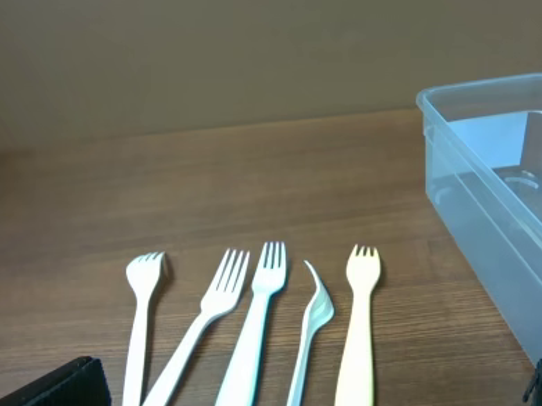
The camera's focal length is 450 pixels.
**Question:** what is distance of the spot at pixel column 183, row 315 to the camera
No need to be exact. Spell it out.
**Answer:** three hundred forty-two millimetres

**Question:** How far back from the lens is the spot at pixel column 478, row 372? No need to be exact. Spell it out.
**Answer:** two hundred sixty millimetres

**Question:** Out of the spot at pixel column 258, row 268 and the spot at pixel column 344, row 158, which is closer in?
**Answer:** the spot at pixel column 258, row 268

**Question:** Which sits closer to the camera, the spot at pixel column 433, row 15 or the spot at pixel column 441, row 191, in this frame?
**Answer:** the spot at pixel column 441, row 191

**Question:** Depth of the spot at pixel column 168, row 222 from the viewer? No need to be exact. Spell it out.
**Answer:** four hundred fifty-one millimetres

